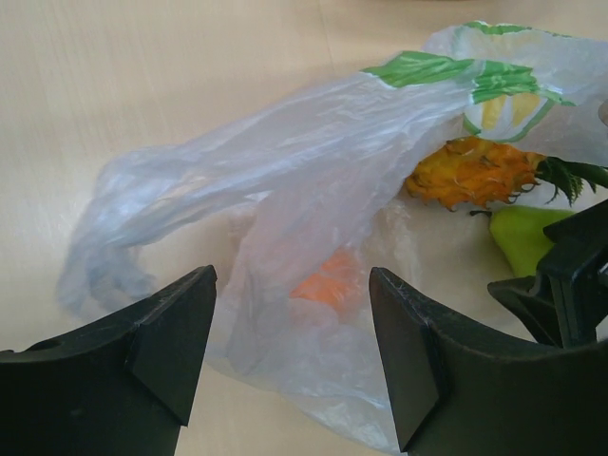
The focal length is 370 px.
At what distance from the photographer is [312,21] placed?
291mm

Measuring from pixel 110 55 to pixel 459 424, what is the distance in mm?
290

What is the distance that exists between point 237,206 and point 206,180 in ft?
0.099

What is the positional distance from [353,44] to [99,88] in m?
0.194

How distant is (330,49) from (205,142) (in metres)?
0.126

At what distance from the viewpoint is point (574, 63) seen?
178 millimetres

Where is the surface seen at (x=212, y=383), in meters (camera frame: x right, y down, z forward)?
(-0.068, 0.108, 0.267)

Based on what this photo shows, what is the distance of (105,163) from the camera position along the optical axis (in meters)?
0.249

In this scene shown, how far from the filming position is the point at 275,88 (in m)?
0.282

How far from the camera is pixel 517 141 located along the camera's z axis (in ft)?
0.662

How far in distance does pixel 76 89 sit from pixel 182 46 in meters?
0.078

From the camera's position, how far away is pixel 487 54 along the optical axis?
192 millimetres

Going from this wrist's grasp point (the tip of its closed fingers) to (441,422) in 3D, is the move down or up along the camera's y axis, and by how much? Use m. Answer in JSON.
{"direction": "down", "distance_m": 0.022}

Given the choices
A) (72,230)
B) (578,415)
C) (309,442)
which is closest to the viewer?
(578,415)

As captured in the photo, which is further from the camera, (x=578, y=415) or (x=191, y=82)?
(x=191, y=82)

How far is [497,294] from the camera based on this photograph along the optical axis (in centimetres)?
26.3

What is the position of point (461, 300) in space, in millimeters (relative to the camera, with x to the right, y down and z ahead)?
(134, 58, 321)

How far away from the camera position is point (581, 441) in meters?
0.041

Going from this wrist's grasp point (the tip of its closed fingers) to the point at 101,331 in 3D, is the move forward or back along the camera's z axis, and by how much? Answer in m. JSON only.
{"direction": "back", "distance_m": 0.065}

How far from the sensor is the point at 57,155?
24.1 centimetres

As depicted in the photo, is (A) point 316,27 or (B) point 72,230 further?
(A) point 316,27

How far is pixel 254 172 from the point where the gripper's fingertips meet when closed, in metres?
0.107

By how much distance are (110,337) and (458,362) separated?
2.75 inches

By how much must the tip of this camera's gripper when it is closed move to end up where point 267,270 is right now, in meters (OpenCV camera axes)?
(-0.019, 0.007, 0.084)

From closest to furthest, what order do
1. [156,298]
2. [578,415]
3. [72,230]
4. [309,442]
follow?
[578,415], [156,298], [72,230], [309,442]

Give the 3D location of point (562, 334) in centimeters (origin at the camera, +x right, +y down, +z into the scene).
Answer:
(13.4, 5.3, 19.2)
